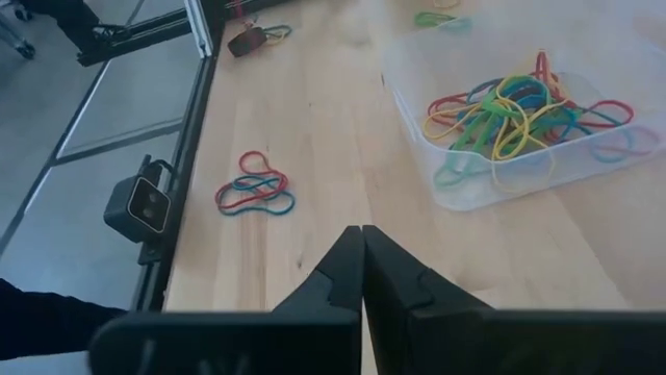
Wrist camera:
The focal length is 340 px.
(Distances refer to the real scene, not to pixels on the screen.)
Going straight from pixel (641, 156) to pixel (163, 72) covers 268.7 cm.
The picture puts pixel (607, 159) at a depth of 25.7 cm.
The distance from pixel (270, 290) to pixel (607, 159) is 28.0 cm.
